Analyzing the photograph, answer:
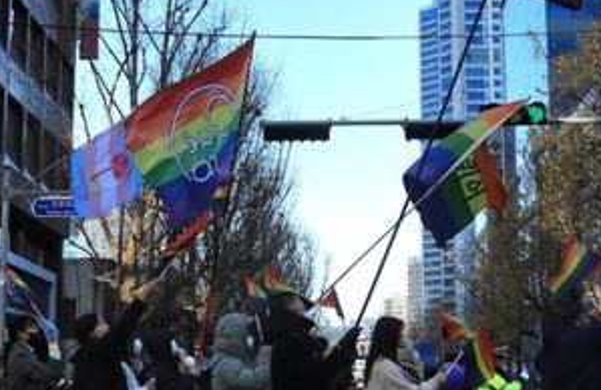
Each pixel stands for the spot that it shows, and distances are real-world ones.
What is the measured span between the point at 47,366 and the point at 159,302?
66.1 ft

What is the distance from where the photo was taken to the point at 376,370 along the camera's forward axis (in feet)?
28.1

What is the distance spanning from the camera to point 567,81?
97.4 ft

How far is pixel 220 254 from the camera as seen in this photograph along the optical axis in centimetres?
3219

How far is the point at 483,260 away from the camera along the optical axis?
49.0m

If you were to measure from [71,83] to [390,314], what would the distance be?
40.1 meters

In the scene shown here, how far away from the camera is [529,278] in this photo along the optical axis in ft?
146

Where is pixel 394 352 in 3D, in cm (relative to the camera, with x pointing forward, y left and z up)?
(874, -71, -118)

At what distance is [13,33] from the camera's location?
3936 cm

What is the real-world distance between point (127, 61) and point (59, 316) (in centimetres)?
2267

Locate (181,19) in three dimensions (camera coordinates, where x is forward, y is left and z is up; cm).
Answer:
(2756, 277, 409)

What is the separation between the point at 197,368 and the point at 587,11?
6792cm

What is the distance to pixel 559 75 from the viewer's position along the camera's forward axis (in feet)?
99.4

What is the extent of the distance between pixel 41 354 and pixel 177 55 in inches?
729

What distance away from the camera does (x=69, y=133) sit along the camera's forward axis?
42471 mm

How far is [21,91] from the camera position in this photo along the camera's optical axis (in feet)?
131

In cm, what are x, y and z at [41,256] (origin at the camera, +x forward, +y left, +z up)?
(4421, 981, -233)

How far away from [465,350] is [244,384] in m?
2.54

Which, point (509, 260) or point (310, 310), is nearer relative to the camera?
point (310, 310)
